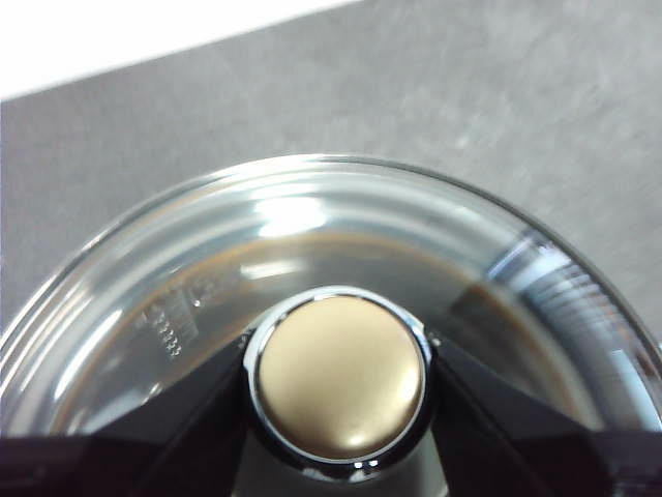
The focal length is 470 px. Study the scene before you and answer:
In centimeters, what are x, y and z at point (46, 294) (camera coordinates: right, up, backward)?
(-9.7, -1.5, -15.7)

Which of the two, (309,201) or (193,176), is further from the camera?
(193,176)

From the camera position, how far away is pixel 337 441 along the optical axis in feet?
0.302

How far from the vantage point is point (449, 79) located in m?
0.530

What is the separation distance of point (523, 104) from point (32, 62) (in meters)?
0.515

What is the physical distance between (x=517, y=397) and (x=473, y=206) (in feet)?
0.336

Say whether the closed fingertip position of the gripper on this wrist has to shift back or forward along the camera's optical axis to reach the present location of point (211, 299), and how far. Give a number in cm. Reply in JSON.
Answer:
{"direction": "forward", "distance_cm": 4.2}

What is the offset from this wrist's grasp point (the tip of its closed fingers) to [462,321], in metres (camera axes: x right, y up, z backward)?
(0.046, 0.000, -0.042)

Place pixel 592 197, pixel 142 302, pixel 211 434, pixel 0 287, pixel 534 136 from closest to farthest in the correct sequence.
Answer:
pixel 211 434 → pixel 142 302 → pixel 0 287 → pixel 592 197 → pixel 534 136

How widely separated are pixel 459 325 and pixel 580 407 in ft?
0.151

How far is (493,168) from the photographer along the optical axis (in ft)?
1.473

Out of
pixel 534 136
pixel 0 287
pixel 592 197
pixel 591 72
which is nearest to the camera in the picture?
pixel 0 287

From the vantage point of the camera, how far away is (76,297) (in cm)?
16.0

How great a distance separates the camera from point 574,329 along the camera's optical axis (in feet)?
0.524

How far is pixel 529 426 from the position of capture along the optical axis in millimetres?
81

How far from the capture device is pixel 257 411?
97 millimetres

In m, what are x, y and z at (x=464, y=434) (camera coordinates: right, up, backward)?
(0.027, -0.040, -0.102)

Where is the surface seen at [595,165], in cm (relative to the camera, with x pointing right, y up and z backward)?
(24.7, 8.1, -45.4)

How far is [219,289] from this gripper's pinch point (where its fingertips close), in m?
0.063

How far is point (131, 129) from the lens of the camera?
464mm

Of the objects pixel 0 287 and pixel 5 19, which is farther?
pixel 5 19

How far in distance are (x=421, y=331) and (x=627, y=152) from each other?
45.8 cm

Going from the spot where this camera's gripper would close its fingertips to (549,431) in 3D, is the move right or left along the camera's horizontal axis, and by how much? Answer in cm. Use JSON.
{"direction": "right", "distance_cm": 3.5}

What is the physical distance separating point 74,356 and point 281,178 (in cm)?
9.6

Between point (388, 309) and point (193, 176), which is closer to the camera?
point (388, 309)

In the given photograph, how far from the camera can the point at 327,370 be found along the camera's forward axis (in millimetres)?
101
